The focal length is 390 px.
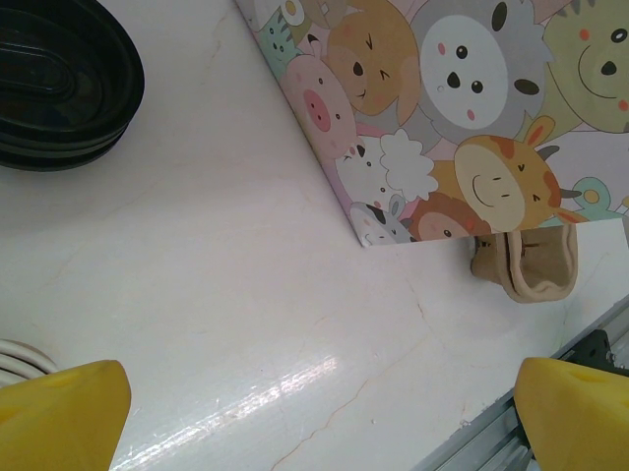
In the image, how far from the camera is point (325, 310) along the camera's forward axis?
28.4 cm

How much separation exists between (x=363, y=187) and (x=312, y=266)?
0.069 metres

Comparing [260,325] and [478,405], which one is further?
[478,405]

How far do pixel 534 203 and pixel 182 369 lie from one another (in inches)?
8.19

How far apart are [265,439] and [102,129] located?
8.14 inches

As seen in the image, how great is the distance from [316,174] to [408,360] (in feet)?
0.559

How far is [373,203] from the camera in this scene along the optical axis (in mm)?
262

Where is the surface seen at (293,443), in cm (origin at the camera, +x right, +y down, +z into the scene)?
(-1.4, 14.1, 26.1)

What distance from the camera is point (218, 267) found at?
246mm

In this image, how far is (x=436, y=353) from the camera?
1.109ft

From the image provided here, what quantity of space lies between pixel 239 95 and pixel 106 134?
0.109 m

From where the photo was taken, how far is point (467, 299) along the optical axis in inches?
14.40

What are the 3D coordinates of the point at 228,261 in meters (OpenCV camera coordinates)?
(-0.055, 0.017, 0.250)

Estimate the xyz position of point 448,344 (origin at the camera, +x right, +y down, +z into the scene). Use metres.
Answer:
(0.121, 0.098, 0.347)

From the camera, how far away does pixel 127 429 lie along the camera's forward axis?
210mm

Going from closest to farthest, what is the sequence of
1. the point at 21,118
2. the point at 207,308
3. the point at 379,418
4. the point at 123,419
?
the point at 123,419 → the point at 21,118 → the point at 207,308 → the point at 379,418

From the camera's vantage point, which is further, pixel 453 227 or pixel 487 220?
pixel 453 227

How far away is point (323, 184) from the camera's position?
294 mm

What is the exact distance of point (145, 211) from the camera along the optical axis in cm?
22.6

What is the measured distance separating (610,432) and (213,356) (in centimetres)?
21.1

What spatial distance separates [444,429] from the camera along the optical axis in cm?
33.5

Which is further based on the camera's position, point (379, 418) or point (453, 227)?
point (379, 418)

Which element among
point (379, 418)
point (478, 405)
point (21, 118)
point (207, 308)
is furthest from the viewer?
point (478, 405)
